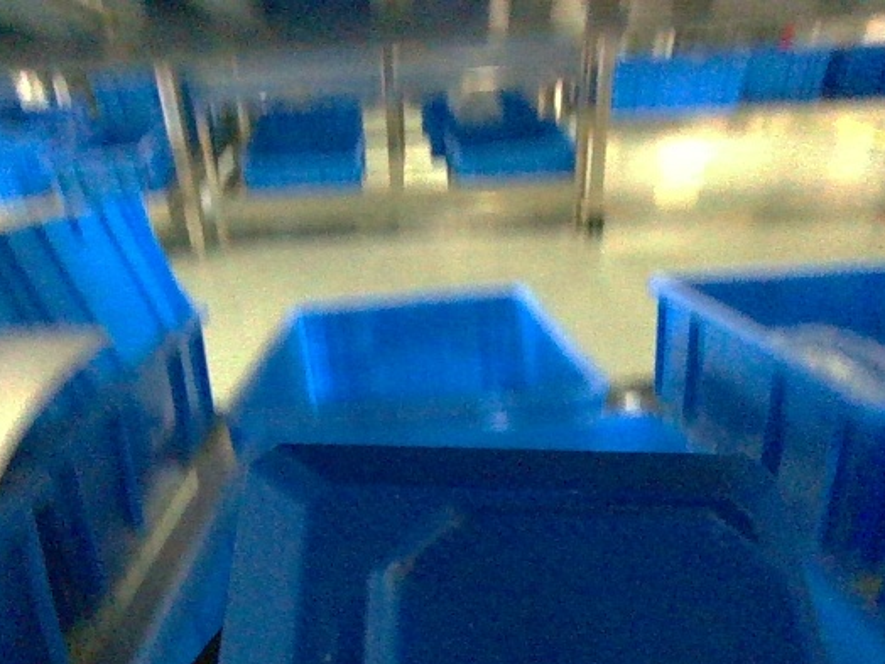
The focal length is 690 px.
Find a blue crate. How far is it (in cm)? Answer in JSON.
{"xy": [478, 362], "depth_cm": 92.5}
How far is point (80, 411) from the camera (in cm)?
54.8
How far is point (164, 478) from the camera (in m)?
0.754
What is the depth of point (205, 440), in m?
0.838
